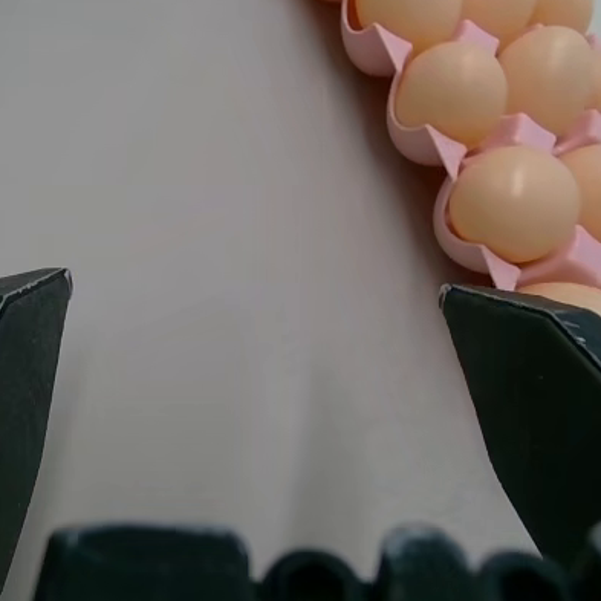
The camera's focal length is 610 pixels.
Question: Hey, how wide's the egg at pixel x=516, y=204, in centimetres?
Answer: 4.2

